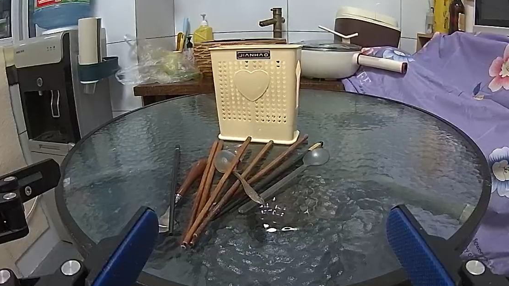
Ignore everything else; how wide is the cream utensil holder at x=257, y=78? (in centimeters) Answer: It's about 13.4 cm across.
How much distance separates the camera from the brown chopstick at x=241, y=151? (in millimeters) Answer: It's about 404 mm away.
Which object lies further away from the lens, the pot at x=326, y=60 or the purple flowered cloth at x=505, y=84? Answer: I'd go with the pot.
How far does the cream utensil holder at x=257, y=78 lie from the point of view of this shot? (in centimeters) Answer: Maybe 42.8 cm.
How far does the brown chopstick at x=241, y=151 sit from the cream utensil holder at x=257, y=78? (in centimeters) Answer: About 11.3 cm.
